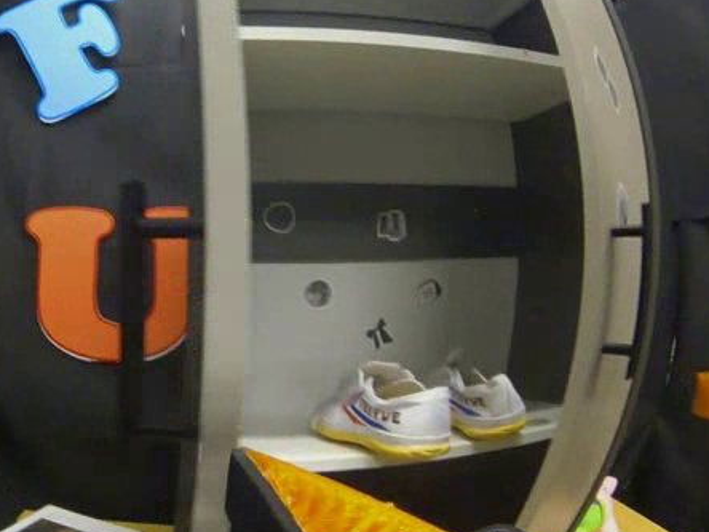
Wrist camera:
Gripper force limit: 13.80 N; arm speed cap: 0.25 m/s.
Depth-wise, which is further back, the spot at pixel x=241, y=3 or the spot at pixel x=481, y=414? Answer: The spot at pixel x=241, y=3
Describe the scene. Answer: An open cabinet with pale shelves holds a pair of white sneakers with yellow soles and red and blue stripes. Small stickers or markings dot the back panel, and large blue and orange letters are on the dark surface to the left. A shiny orange object pokes up at the bottom.
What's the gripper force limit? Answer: The gripper force limit is 13.80 N.
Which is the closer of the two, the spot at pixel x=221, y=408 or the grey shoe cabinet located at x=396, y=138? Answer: The spot at pixel x=221, y=408
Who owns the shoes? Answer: Can't tell from the photo.
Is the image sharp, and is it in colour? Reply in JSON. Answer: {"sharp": false, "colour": true}
